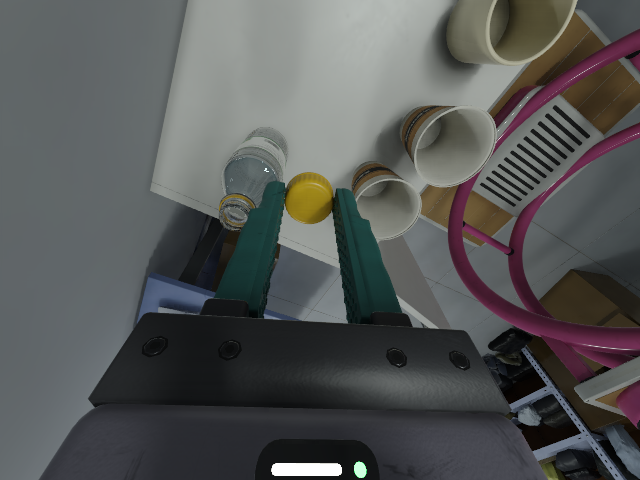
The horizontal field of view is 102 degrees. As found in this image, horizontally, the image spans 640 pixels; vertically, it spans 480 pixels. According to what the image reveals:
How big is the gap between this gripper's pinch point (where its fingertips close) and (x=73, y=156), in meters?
0.22

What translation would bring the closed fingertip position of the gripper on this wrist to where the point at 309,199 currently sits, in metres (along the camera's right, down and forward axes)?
(0.000, 0.003, -0.008)

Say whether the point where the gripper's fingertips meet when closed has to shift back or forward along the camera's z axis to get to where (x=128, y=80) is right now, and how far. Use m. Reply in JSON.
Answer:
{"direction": "forward", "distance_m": 0.089}

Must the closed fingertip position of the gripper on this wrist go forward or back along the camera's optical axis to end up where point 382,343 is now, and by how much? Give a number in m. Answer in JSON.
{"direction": "back", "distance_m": 0.105}

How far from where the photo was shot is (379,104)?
36.3cm

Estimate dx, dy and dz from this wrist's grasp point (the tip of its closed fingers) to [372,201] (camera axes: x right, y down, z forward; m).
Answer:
(0.093, -0.036, 0.261)

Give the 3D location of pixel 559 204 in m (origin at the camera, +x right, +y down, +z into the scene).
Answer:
(1.284, -0.190, 1.386)

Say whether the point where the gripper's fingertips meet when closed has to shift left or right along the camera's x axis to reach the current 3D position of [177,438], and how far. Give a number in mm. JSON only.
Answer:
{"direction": "left", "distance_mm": 16}

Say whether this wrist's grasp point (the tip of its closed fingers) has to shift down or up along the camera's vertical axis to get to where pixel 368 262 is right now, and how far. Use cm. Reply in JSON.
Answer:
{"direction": "down", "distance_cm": 3.6}

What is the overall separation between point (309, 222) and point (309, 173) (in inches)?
1.20

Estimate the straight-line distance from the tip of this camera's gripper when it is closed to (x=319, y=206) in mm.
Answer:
11

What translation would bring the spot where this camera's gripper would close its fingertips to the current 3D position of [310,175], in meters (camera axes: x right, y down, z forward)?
(0.001, -0.012, -0.009)

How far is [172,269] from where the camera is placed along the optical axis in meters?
0.96

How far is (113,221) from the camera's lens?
0.35 m

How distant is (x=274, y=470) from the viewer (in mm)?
39

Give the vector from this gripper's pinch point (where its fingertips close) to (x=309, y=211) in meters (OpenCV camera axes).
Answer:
(0.000, 0.010, -0.004)

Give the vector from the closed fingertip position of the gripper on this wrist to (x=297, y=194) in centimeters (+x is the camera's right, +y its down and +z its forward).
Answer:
(-0.7, 0.0, -1.0)

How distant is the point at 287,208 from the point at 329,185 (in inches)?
1.18

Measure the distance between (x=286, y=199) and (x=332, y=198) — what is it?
0.03 metres

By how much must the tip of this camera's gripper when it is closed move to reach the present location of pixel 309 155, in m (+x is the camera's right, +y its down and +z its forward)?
(-0.010, -0.104, 0.235)
